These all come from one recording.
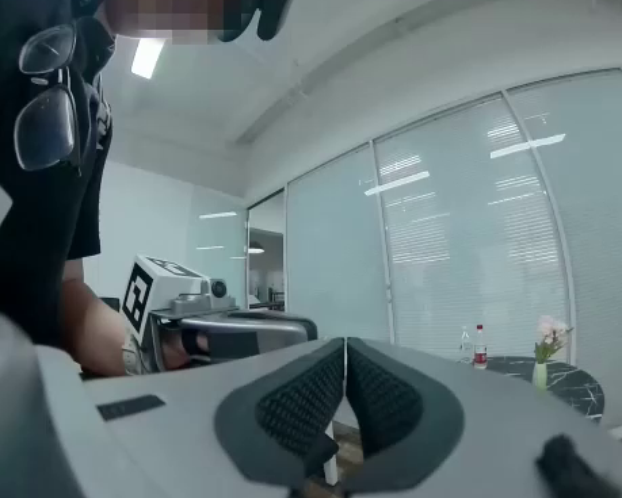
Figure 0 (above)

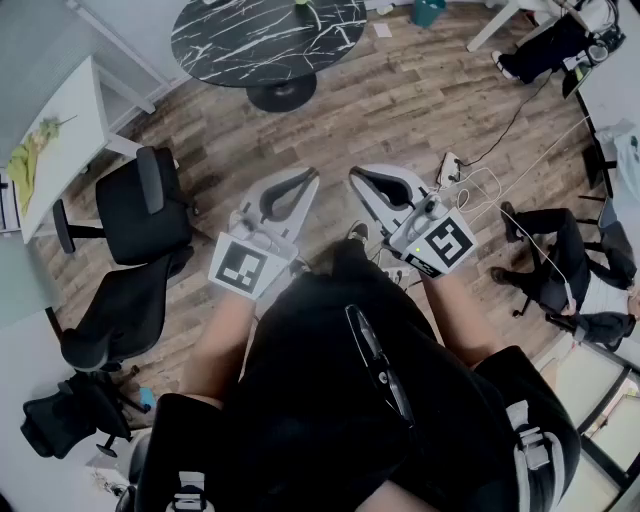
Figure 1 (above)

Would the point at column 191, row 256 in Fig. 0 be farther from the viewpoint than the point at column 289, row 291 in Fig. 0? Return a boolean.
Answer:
True
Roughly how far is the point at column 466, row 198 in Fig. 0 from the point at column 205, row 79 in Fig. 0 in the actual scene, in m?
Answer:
The actual distance between the point at column 466, row 198 in Fig. 0 and the point at column 205, row 79 in Fig. 0 is close to 3.17 meters.
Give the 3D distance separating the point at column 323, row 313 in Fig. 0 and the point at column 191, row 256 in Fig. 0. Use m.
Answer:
The Euclidean distance from the point at column 323, row 313 in Fig. 0 to the point at column 191, row 256 in Fig. 0 measures 1.89 meters.
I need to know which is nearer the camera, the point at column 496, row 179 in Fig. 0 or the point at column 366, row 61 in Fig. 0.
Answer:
For the point at column 496, row 179 in Fig. 0 versus the point at column 366, row 61 in Fig. 0, closer to the camera is the point at column 496, row 179 in Fig. 0.
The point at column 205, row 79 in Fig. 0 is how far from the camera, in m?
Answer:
The point at column 205, row 79 in Fig. 0 has a depth from the camera of 2.03 meters.
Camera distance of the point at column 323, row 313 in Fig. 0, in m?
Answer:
By my estimate, the point at column 323, row 313 in Fig. 0 is 1.79 meters from the camera.
